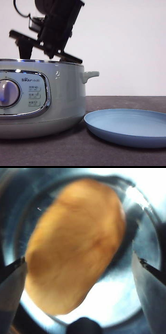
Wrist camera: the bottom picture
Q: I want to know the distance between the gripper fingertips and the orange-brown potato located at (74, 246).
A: Roughly 1.8 centimetres.
